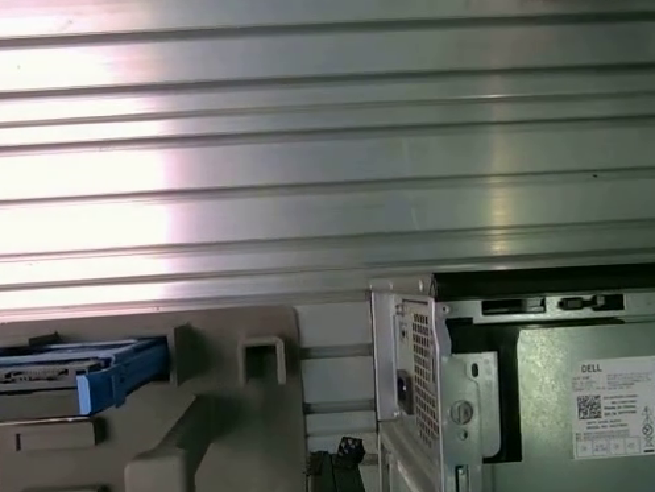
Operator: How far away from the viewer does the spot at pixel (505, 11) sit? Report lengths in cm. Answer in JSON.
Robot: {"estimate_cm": 40.2}
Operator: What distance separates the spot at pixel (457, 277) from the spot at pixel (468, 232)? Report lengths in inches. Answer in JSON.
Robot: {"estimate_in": 7.3}
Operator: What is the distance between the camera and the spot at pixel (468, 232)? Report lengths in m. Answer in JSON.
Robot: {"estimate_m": 0.390}
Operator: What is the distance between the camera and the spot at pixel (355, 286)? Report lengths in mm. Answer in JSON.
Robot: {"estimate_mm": 381}
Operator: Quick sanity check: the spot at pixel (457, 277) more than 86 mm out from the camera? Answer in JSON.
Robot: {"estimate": true}
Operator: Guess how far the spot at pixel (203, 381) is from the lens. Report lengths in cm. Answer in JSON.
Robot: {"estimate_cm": 36.2}
